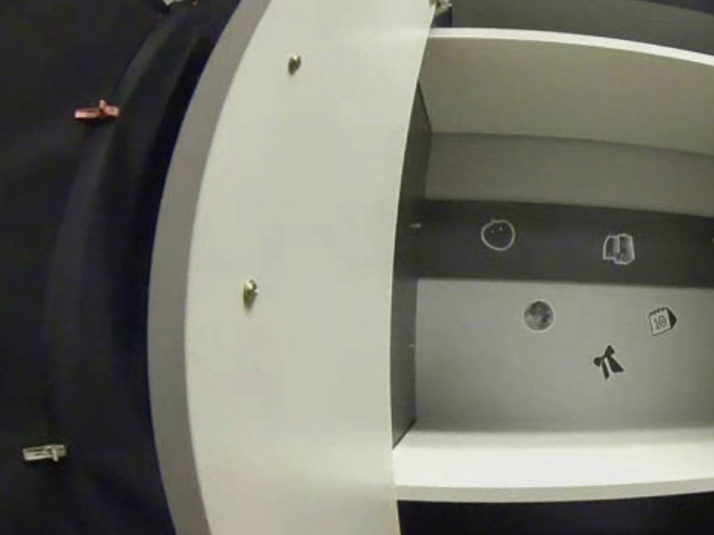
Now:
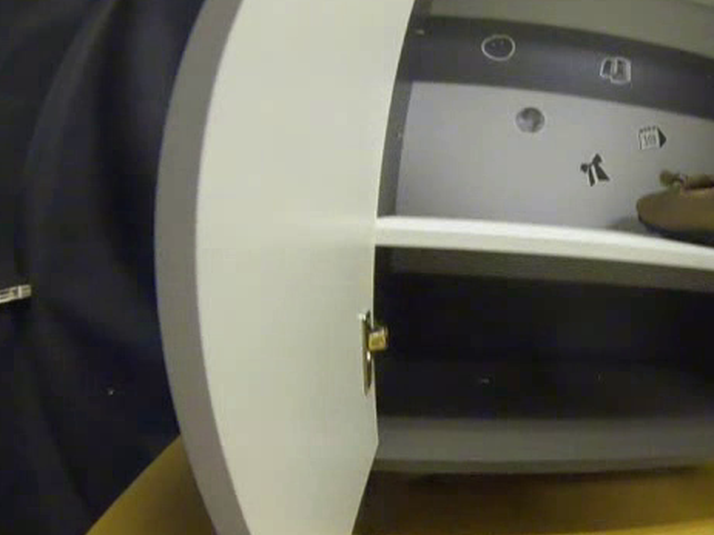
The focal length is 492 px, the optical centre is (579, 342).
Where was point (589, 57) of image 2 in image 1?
[590, 237]
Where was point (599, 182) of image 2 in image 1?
[614, 375]
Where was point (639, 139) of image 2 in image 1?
[649, 323]
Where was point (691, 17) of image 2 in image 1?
[687, 174]
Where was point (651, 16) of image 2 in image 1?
[646, 179]
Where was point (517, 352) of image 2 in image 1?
out of view
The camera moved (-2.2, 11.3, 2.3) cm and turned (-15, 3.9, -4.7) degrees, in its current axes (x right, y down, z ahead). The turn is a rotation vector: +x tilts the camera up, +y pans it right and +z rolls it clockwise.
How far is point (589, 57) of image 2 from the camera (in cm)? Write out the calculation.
In image 1: (590, 237)
Lens distortion: too large to triangulate
Depth by eye: about 57.2 cm
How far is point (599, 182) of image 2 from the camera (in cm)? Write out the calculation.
In image 1: (614, 375)
Lens distortion: too large to triangulate
Depth by eye: about 64.1 cm
